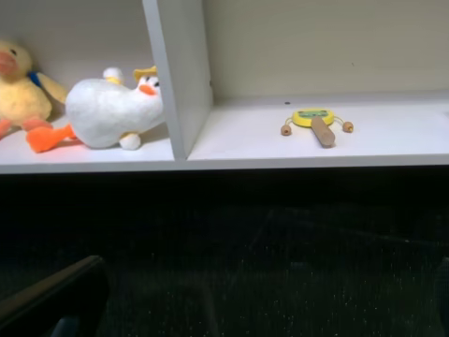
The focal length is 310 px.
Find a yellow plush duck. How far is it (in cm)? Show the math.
Pixel: (21, 104)
Opposite edges: (4, 135), (29, 55)
Size in pixels = sqrt((29 - 4)^2 + (135 - 55)^2) = 84 px
Actual size ≈ 11.2 cm
Depth = focal length * actual size / size in pixels = 310 * 11.2 / 84 = 41.3 cm
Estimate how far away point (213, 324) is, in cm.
25.4
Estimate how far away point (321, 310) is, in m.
0.259
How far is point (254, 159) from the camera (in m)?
0.310
